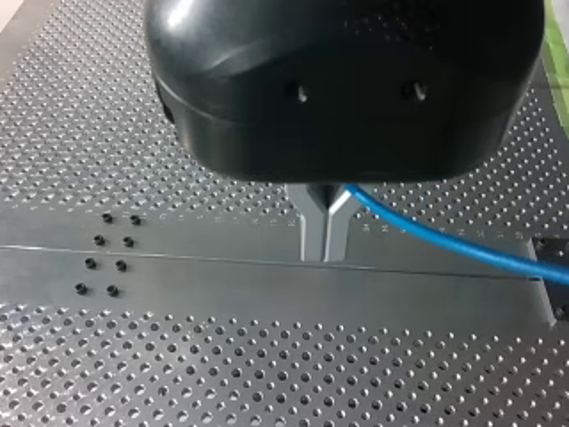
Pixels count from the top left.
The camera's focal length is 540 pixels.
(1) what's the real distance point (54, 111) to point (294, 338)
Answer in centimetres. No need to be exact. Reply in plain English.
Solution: As the crow flies, point (54, 111) to point (294, 338) is 45 cm.
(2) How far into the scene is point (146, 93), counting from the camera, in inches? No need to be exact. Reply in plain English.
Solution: Point (146, 93) lies at roughly 29 in from the camera.
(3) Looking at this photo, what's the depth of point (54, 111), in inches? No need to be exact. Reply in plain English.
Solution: Point (54, 111) is at a depth of 28 in.
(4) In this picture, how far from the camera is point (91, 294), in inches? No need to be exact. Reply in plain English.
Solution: From where the picture was taken, point (91, 294) is about 20 in away.
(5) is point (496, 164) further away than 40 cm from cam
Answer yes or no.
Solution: Yes
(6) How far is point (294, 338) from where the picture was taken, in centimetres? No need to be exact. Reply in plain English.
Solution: The estimated depth of point (294, 338) from the camera is 48 cm.
